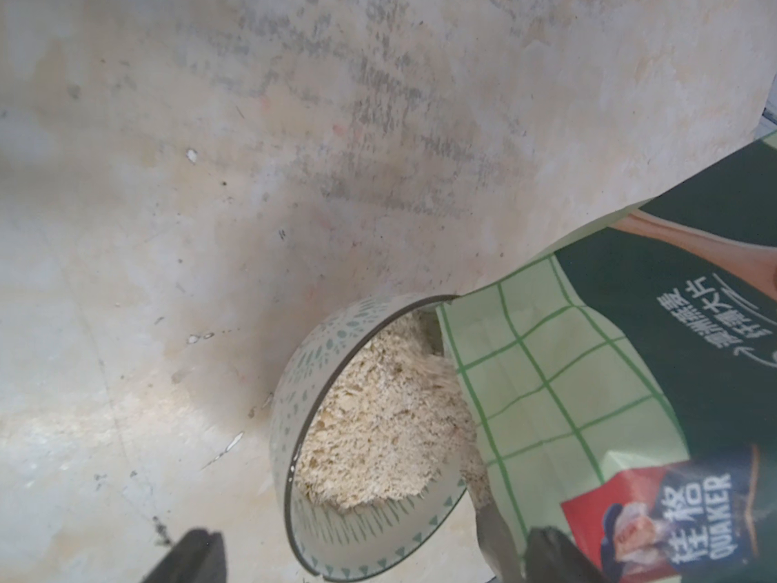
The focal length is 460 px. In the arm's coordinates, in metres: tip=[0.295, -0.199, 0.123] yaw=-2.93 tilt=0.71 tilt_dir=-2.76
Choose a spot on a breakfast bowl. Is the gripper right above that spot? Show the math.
Breakfast bowl: pixel (322, 356)
Where the gripper would land: (169, 340)
Gap right in the picture ≈ 0.038 m
Gap up in the picture ≈ -0.001 m
Picture right, in the arm's axes = (cos(yaw), sin(yaw)) = (cos(-2.93), sin(-2.93)) = (-0.978, -0.210)
Picture up, in the arm's axes = (-sin(yaw), cos(yaw)) = (0.210, -0.978)
Move = gap right × picture right + gap up × picture up = 0.038 × (-0.978, -0.210) + (-0.001) × (0.210, -0.978) = (-0.037, -0.007) m
Target = tip + move = (0.295, -0.199) + (-0.037, -0.007) = (0.258, -0.206) m
Distance to move = √((-0.037)² + (-0.007)²) = 0.038 m
Lined up (within 0.02 m)? 0.038 ≥ 0.02, so no
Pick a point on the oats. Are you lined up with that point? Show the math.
Oats: pixel (377, 428)
Where the gripper would land: (169, 340)
Gap right in the picture ≈ 0.065 m
Gap up in the picture ≈ -0.042 m
Picture right, in the arm's axes = (cos(yaw), sin(yaw)) = (cos(-2.93), sin(-2.93)) = (-0.978, -0.210)
Picture up, in the arm's axes = (-sin(yaw), cos(yaw)) = (0.210, -0.978)
Move = gap right × picture right + gap up × picture up = 0.065 × (-0.978, -0.210) + (-0.042) × (0.210, -0.978) = (-0.072, 0.027) m
Target = tip + move = (0.295, -0.199) + (-0.072, 0.027) = (0.223, -0.172) m
Distance to move = √((-0.072)² + 0.027²) = 0.077 m
Lined up (within 0.02 m)? 0.077 ≥ 0.02, so no
